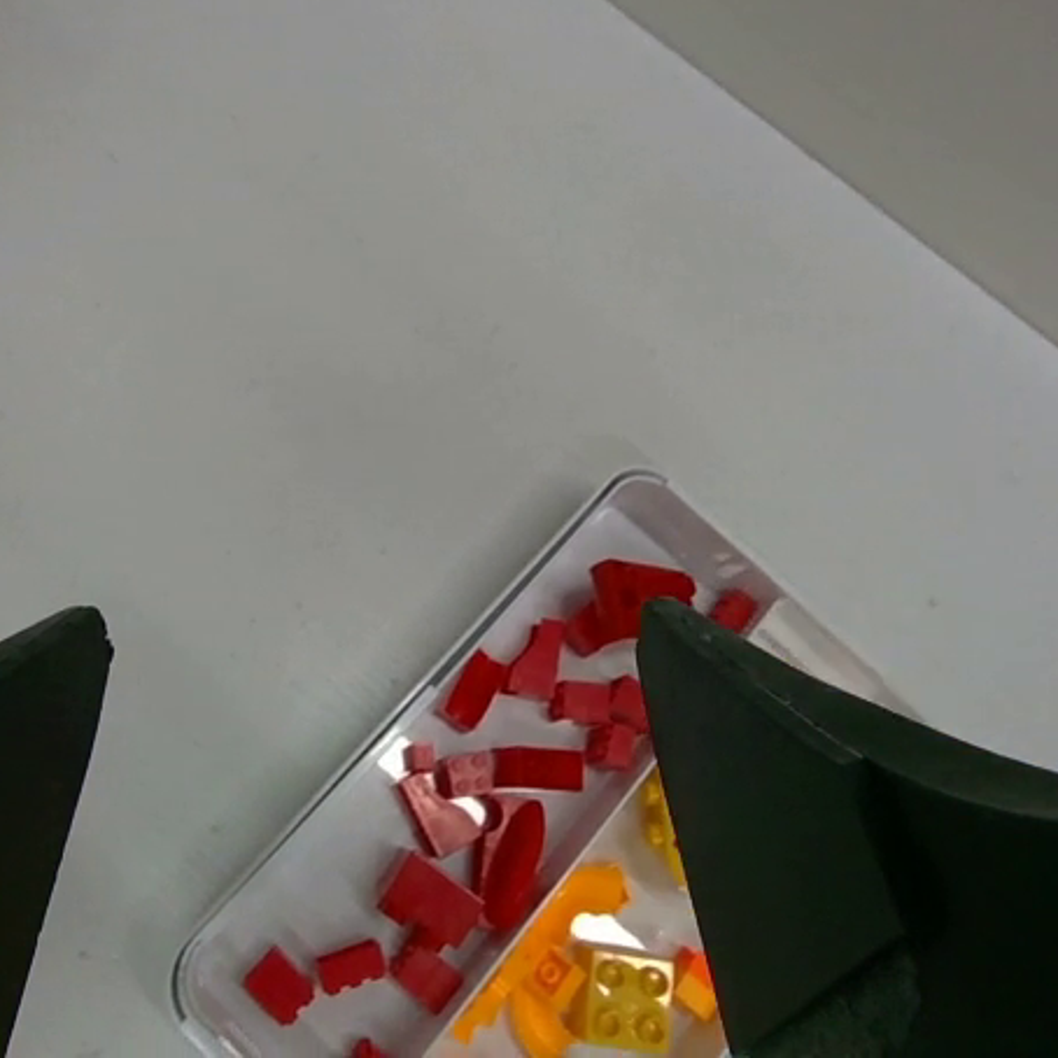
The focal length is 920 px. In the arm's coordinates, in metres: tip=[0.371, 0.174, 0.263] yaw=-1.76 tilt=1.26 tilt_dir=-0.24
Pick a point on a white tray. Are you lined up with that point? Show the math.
White tray: at (308, 900)
Where the gripper would land if lowered vertically: (311, 775)
Offset right in the picture ≈ 0.000 m
Offset up in the picture ≈ -0.047 m
Picture right, in the arm's axes = (cos(yaw), sin(yaw)) = (cos(-1.76), sin(-1.76)) = (-0.188, -0.982)
Picture up, in the arm's axes = (-sin(yaw), cos(yaw)) = (0.982, -0.188)
Move = offset right × picture right + offset up × picture up = 0.000 × (-0.188, -0.982) + (-0.047) × (0.982, -0.188) = (-0.046, 0.009) m
Goal = tip + move = (0.371, 0.174) + (-0.046, 0.009) = (0.325, 0.183) m
Length of the move = √((-0.046)² + 0.009²) = 0.047 m
Lined up (within 0.02 m)? 0.047 ≥ 0.02, so no
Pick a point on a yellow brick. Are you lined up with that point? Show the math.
Yellow brick: at (618, 1012)
Where the gripper would land if lowered vertically: (311, 775)
Offset right in the picture ≈ 0.112 m
Offset up in the picture ≈ -0.085 m
Picture right, in the arm's axes = (cos(yaw), sin(yaw)) = (cos(-1.76), sin(-1.76)) = (-0.188, -0.982)
Picture up, in the arm's axes = (-sin(yaw), cos(yaw)) = (0.982, -0.188)
Move = offset right × picture right + offset up × picture up = 0.112 × (-0.188, -0.982) + (-0.085) × (0.982, -0.188) = (-0.105, -0.094) m
Goal = tip + move = (0.371, 0.174) + (-0.105, -0.094) = (0.266, 0.080) m
Length of the move = √((-0.105)² + (-0.094)²) = 0.141 m
Lined up (within 0.02 m)? 0.141 ≥ 0.02, so no
